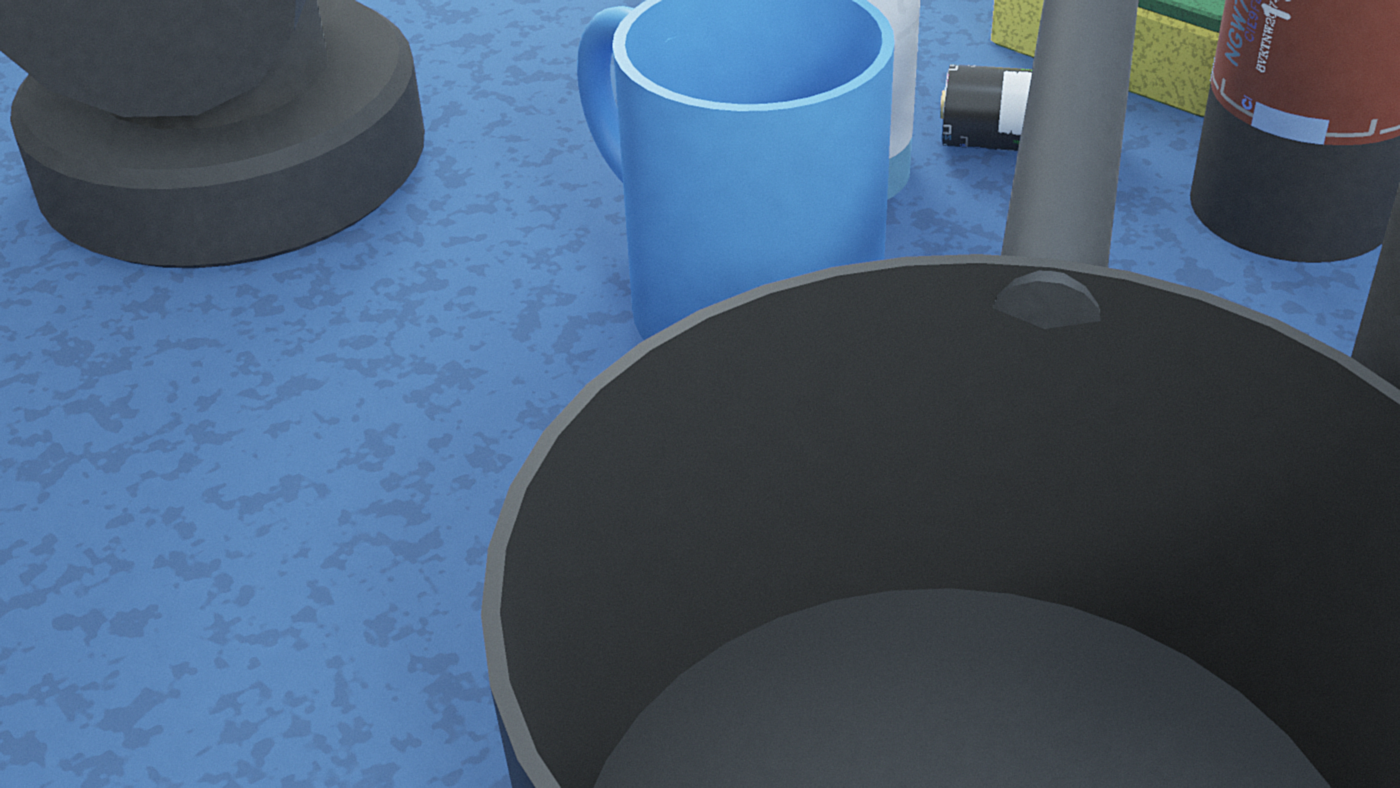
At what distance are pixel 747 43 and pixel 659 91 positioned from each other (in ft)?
0.214

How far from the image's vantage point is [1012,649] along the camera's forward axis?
374 millimetres

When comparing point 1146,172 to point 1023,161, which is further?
point 1146,172

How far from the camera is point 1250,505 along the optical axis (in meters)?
0.336

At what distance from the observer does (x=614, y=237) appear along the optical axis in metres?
0.509

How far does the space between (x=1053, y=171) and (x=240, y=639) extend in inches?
8.34

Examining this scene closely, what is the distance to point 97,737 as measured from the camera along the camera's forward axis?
0.368 m

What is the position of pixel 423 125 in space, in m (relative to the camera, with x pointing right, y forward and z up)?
(-0.091, 0.549, 0.088)

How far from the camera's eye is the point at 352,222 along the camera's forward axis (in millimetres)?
512

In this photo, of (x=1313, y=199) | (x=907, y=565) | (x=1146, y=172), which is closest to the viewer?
(x=907, y=565)

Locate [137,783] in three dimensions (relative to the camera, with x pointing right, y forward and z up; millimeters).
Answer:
(-120, 358, -83)

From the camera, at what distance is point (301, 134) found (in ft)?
1.619

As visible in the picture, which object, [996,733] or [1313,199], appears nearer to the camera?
[996,733]

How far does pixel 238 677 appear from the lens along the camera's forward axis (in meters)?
0.380

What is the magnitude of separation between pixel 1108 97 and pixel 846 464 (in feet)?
0.322

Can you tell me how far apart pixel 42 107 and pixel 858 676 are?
0.313 m

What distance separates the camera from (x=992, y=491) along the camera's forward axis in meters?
0.368
